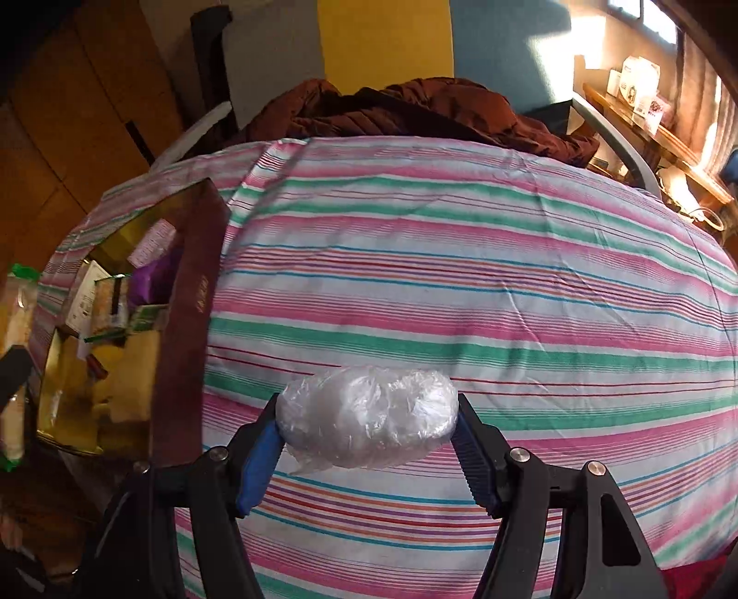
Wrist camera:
1. Need depth of pixel (486, 147) from the camera.
11.7in
2. Pixel (410, 502) and pixel (175, 195): how much farther off is the second one?
4.0in
3. Where along the depth axis is pixel (457, 106), counting from the camera?
13.7in
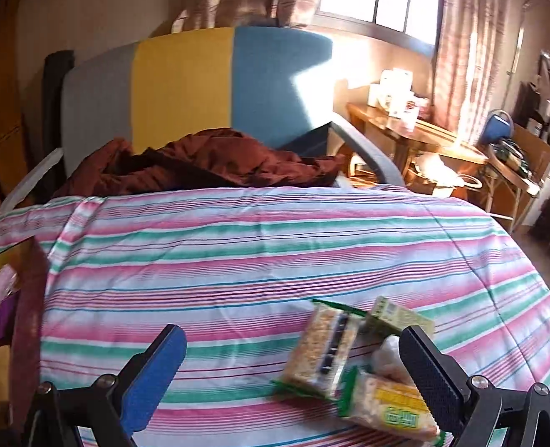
4. Need depth of pixel (359, 379) from the camera.
7.3in
5. Where along the depth axis is pixel (508, 207), counting from the camera?
50.5in
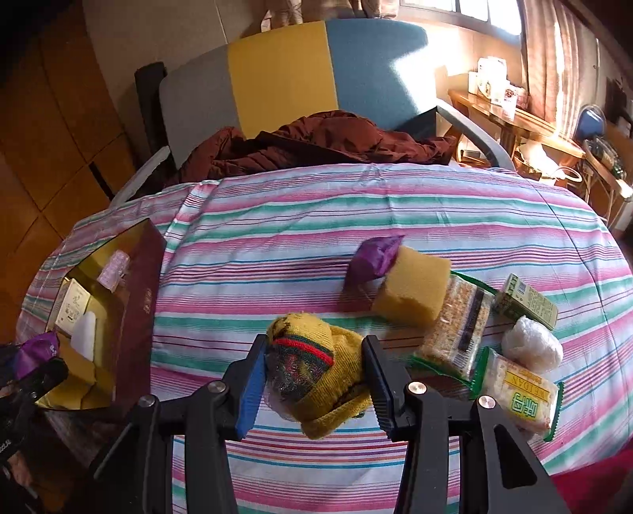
6. Need depth of pixel (266, 377) from the camera.
4.0in
7. Where along the depth axis is pixel (137, 377), counting from the camera?
7.0in
